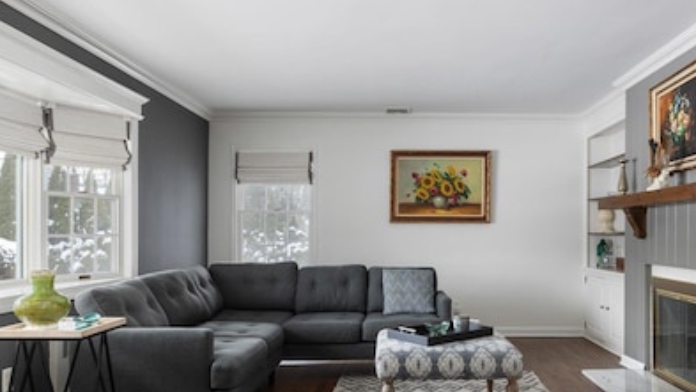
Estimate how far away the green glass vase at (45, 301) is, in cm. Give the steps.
Edges: (13, 304), (70, 304)
True span ≈ 27.4 cm
Span in the image = 70 - 13 = 57 px
Focal length ≈ 550 px
Depth = focal length · true span / span in the image = 550 · 27.4 / 57 = 264.4 cm
